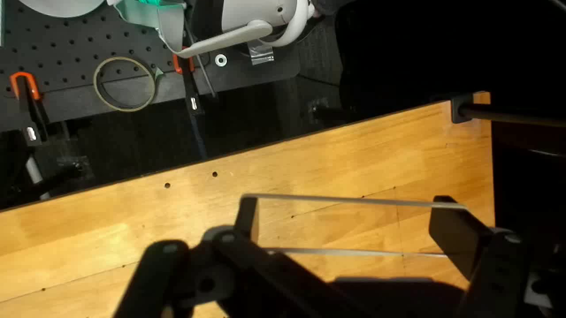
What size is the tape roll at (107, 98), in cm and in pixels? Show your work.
Real span ~ 8.4 cm
Opposite edges: (124, 57), (124, 111)
Apparent span = 111 - 57 = 54 px
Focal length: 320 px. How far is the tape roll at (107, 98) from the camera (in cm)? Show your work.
Depth = focal length * real span / apparent span = 320 * 8.4 / 54 = 49.8 cm
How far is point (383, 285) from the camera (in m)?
0.094
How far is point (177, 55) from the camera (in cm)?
50.5
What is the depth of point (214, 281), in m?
0.114
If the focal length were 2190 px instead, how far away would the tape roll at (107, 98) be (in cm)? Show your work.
Depth = focal length * real span / apparent span = 2190 * 8.4 / 54 = 340.7 cm
